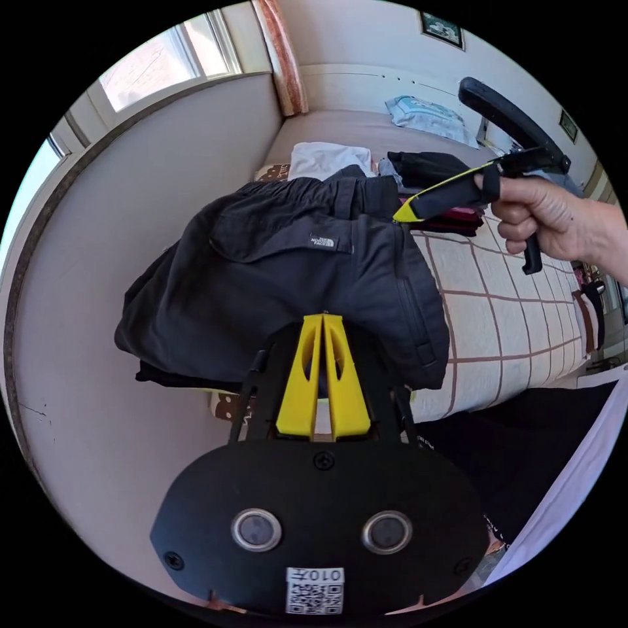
> Is the spot at 203,203 farther from the camera than the spot at 289,407? Reply YES or NO.
YES
> Measure how much further back the spot at 252,175 is relative to the spot at 352,437. I need it in mm.
661 mm
> depth from camera for the spot at 370,384
I need it in mm.
77 mm
> Tell me how far into the scene the spot at 267,424 sits, measured from the camera. I need it in mm.
62 mm
> distance camera the spot at 259,418
I need it in mm.
63 mm
> Taking depth into account, what's the distance between the spot at 267,424 and the spot at 259,418 in mm?
4 mm
> Tell me how far it is between the spot at 289,407 and the spot at 370,384. I need it in mm.
37 mm
